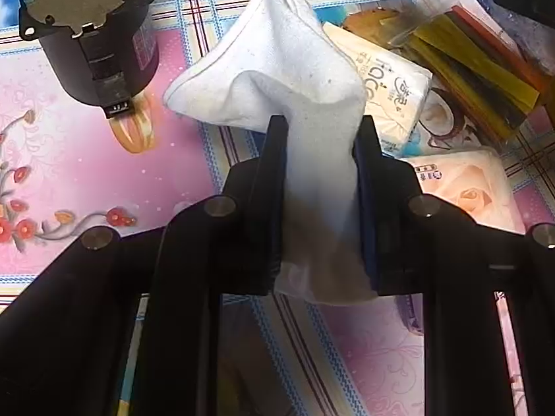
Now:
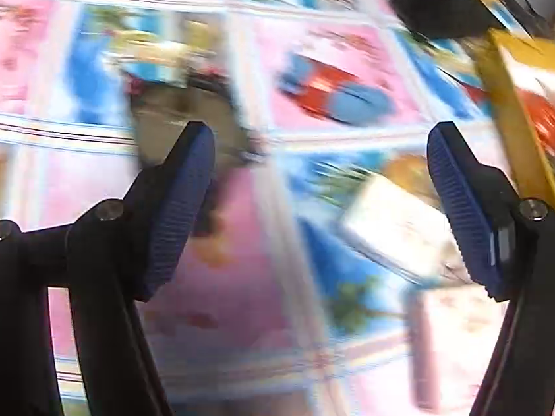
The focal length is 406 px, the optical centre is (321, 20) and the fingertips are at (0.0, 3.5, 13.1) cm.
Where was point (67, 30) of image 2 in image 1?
out of view
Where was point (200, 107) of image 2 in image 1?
out of view
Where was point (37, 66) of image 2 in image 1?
out of view
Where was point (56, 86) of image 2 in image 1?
out of view
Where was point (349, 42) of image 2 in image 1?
out of view
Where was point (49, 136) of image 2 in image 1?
out of view
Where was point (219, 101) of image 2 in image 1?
out of view
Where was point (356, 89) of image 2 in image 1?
out of view
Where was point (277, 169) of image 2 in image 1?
[214, 34]
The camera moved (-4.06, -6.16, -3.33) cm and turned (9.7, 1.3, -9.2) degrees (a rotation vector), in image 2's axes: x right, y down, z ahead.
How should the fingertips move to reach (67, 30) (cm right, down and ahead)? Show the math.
Match in image 1: out of view, so can't triangulate
Depth ≈ 27.6 cm
Right of the camera ≈ -20.1 cm
Down from the camera ≈ 0.8 cm
Offset = (right, down, depth) - fingertips = (-20.1, 0.8, 27.6) - (0.0, 3.5, 13.1) = (-20.1, -2.7, 14.5) cm
Between the fingers? no
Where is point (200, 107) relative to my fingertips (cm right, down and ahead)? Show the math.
Match in image 1: out of view, so can't triangulate
Depth ≈ 20.2 cm
Right of the camera ≈ -6.3 cm
Down from the camera ≈ 4.5 cm
Offset = (right, down, depth) - fingertips = (-6.3, 4.5, 20.2) - (0.0, 3.5, 13.1) = (-6.3, 1.0, 7.1) cm
Between the fingers? no
